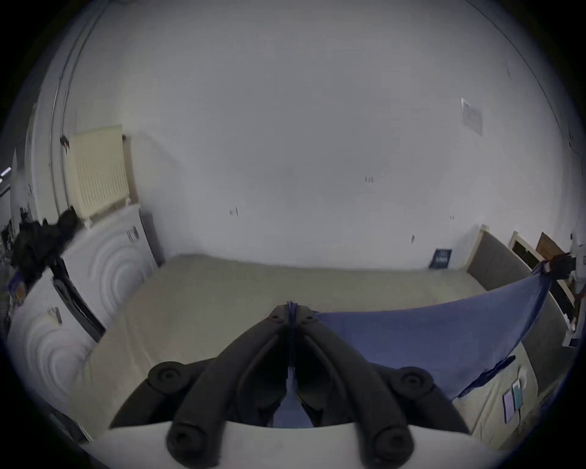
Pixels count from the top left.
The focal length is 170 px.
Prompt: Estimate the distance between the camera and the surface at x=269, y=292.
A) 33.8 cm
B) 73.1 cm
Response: B

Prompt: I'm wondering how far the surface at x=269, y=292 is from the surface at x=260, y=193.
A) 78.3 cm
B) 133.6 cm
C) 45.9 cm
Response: C

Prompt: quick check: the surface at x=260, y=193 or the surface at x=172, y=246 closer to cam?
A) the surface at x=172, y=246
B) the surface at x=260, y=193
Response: B

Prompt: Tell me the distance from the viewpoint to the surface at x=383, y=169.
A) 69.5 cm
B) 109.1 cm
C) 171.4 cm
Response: A

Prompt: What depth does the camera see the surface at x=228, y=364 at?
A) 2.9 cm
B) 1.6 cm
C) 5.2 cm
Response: C

